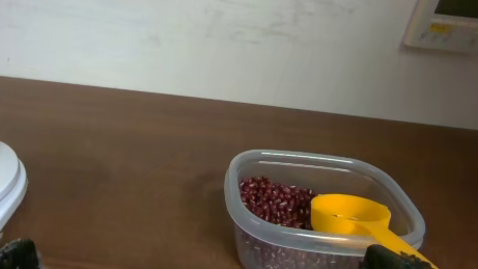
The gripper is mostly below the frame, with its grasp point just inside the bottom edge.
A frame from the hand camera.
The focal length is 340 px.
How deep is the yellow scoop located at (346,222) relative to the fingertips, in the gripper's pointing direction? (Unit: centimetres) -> 14.5 centimetres ahead.
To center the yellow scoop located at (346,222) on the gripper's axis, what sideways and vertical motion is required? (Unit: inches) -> The gripper should go 4.5 inches to the right and 4.1 inches down.
